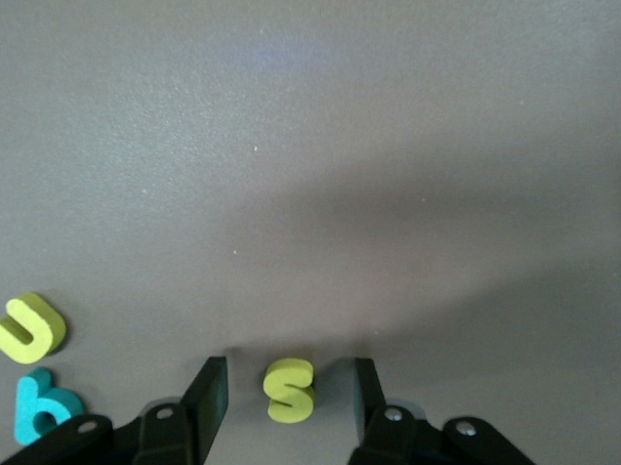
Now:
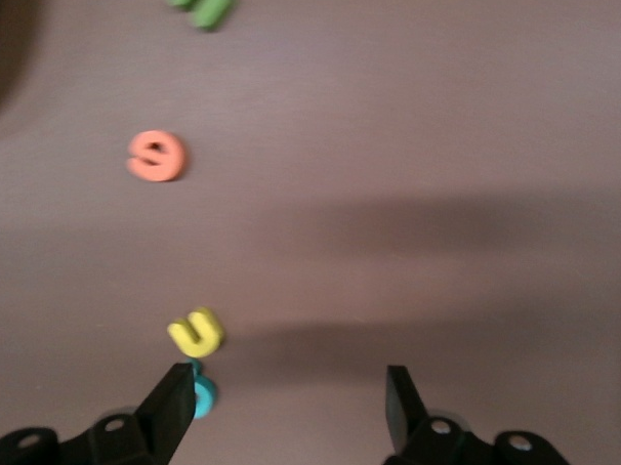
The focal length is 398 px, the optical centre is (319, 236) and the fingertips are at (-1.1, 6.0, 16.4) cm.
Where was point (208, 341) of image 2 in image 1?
[42, 338]
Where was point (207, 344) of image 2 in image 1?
[41, 342]
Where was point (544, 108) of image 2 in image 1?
out of view
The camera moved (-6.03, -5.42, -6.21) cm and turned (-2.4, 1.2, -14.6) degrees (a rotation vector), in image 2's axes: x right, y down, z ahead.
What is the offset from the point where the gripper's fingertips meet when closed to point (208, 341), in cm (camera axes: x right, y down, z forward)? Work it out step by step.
Same point in image 1: (42, 338)
Lens distortion: small
With the camera's turn undone = (42, 338) rotated by (2.4, -1.2, 14.6) degrees = (16, 248)
Parallax in x = 16 - 208 = -192 px
Pixels from centre = 16 - 319 = -303 px
Depth = (focal length * move right - pixels from centre * move ahead) / parallax = (398 * (-6.03) - (-303) * (-6.21)) / (-192) = (-2399.94 - 1881.63) / (-192) = -4281.57 / (-192) = 22.3 cm
Right of the camera = (x - centre x) * depth / focal length = (208 - 319) * 22.3 / 398 = -6.2 cm
Down from the camera = (y - centre y) * depth / focal length = (341 - 236) * 22.3 / 398 = 5.9 cm
From the fingertips = (right, down, depth) - fingertips = (-6.2, 5.9, 22.3) - (-1.1, 6.0, 16.4) = (-5.1, -0.1, 5.9) cm
Is that point where the fingertips would close? no
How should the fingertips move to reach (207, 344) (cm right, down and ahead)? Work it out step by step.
Same point in image 1: (41, 342)
Lens distortion: small
With the camera's turn undone = (41, 342) rotated by (2.4, -1.2, 14.6) degrees = (14, 251)
Parallax in x = 14 - 207 = -193 px
Pixels from centre = 14 - 319 = -305 px
Depth = (focal length * move right - pixels from centre * move ahead) / parallax = (398 * (-6.03) - (-305) * (-6.21)) / (-193) = (-2399.94 - 1894.05) / (-193) = -4293.99 / (-193) = 22.2 cm
Right of the camera = (x - centre x) * depth / focal length = (207 - 319) * 22.2 / 398 = -6.2 cm
Down from the camera = (y - centre y) * depth / focal length = (344 - 236) * 22.2 / 398 = 6.0 cm
From the fingertips = (right, down, depth) - fingertips = (-6.2, 6.0, 22.2) - (-1.1, 6.0, 16.4) = (-5.1, 0.0, 5.8) cm
Is that point where the fingertips would close? no
